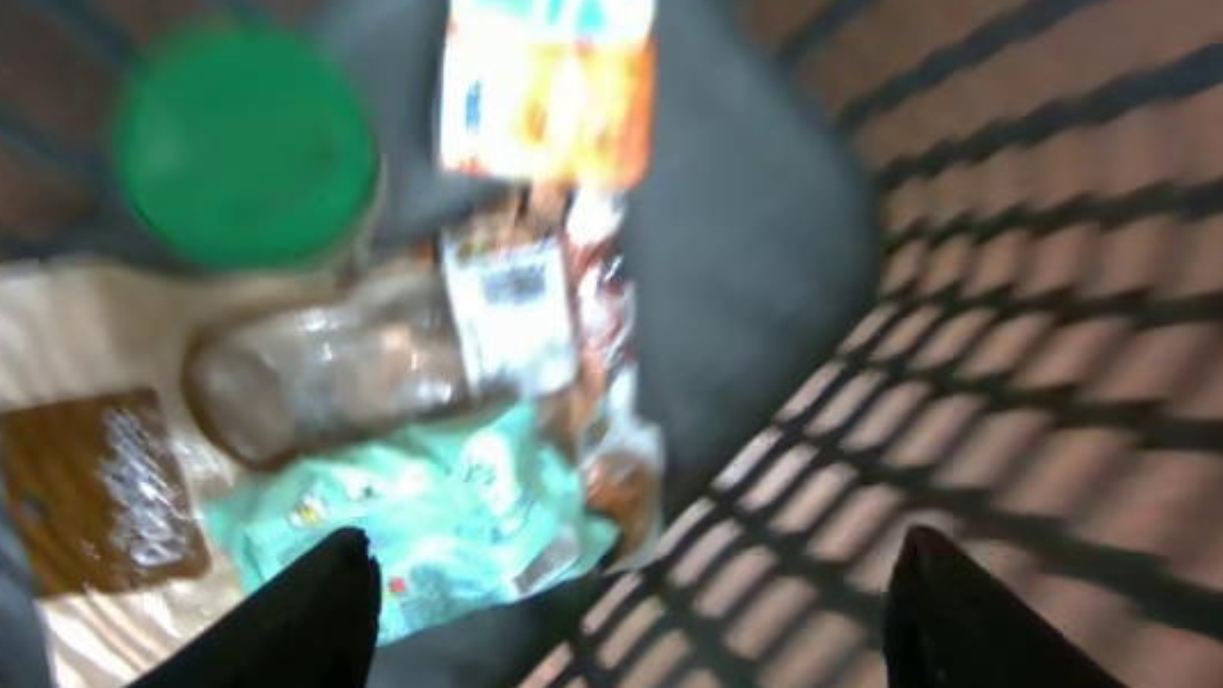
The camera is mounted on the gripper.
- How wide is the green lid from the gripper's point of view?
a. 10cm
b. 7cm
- b. 7cm
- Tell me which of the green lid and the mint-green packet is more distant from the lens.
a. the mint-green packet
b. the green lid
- a. the mint-green packet
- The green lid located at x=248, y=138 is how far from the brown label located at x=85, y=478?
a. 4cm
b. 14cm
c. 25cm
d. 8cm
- b. 14cm
